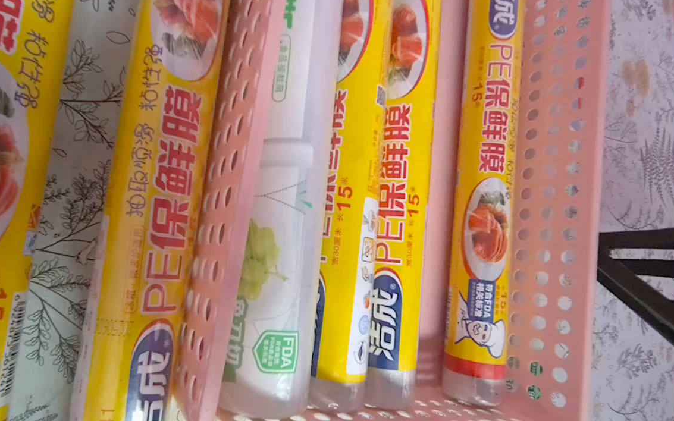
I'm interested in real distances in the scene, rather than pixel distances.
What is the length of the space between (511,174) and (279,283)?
19.9cm

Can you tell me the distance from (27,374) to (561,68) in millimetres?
374

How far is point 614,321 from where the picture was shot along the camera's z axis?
47.1 centimetres

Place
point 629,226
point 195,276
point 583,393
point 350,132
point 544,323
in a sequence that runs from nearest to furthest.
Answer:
1. point 195,276
2. point 350,132
3. point 583,393
4. point 544,323
5. point 629,226

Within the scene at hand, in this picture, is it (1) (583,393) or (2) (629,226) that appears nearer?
(1) (583,393)

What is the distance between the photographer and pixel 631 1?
530mm

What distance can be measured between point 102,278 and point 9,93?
0.072 metres

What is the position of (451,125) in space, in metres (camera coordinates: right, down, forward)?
(0.086, -0.061, 0.322)

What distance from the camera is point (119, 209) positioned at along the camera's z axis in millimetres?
159

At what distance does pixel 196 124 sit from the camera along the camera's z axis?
17.3cm

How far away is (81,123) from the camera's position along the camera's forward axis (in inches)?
6.95

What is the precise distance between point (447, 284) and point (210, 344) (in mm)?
219

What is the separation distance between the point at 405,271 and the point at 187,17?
16.6 cm

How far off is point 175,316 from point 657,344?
1.956ft

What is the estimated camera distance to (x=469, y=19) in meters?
0.322

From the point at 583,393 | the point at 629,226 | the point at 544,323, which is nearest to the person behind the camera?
the point at 583,393

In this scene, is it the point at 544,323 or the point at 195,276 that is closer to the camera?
the point at 195,276

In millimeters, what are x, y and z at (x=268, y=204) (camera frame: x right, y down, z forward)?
(-32, -2, 181)

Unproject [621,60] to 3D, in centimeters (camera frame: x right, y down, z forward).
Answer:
(32.9, -16.4, 50.6)

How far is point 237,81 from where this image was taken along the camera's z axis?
0.561ft

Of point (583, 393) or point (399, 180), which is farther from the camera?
point (583, 393)

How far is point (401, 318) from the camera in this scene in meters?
0.231

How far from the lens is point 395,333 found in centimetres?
22.9
